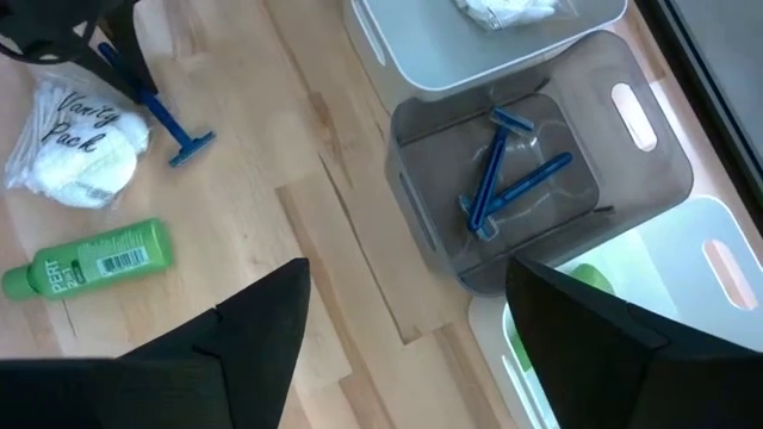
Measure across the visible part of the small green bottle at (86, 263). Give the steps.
Physical size ≈ 3.4 cm
Opposite edges: (80, 241), (93, 289)
Apparent size = √((93 − 80)² + (289 − 241)²) = 50 px
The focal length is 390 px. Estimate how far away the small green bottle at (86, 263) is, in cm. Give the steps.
Distance from the camera = focal length × physical size / apparent size = 390 × 3.4 / 50 = 26.5 cm
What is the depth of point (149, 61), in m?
0.309
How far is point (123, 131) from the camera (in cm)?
28.4
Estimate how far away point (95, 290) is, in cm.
27.7
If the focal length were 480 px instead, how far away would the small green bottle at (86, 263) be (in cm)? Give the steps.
Distance from the camera = focal length × physical size / apparent size = 480 × 3.4 / 50 = 32.6 cm
